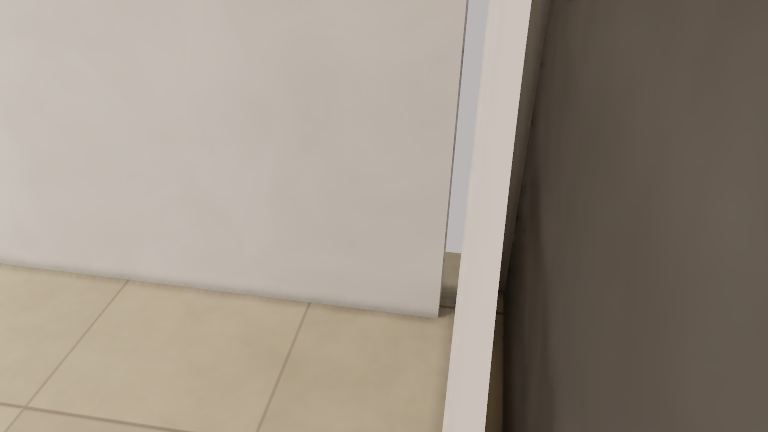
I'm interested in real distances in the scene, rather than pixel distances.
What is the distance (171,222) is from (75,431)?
635 mm

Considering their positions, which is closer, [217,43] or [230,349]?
[217,43]

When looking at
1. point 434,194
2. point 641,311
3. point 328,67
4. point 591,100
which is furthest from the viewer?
point 434,194

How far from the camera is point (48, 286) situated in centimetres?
207.2

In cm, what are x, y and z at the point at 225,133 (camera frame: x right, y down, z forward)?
(-43.0, -22.4, 177.4)

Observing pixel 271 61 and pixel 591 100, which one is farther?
pixel 271 61

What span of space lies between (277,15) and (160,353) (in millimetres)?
978

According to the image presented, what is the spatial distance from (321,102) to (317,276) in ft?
1.85

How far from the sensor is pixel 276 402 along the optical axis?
1.69m

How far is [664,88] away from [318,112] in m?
1.24

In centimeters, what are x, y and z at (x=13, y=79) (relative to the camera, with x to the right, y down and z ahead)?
(-101.5, -37.4, 179.3)

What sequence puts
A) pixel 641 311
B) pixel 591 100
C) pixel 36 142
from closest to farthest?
pixel 641 311, pixel 591 100, pixel 36 142

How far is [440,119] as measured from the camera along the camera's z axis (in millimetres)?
1653

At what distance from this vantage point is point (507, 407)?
1587 mm

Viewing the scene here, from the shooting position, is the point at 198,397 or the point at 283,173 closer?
the point at 198,397

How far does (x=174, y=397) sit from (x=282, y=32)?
97.2cm

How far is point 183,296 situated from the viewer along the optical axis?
6.719 feet

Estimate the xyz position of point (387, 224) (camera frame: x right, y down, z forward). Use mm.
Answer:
(10, 24, 1843)

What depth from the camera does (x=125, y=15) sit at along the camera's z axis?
1.64 metres

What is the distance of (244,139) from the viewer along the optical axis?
1774mm

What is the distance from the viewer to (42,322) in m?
1.93

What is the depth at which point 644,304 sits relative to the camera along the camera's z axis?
0.53 meters

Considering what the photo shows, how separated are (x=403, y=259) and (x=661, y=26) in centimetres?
137.2
